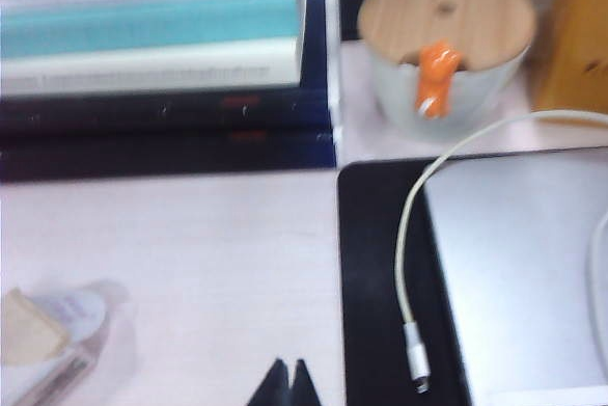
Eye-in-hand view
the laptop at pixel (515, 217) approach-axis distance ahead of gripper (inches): 6
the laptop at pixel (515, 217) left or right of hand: right
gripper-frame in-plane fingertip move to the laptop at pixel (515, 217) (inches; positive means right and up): [4, -3]
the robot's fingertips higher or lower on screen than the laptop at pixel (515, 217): lower
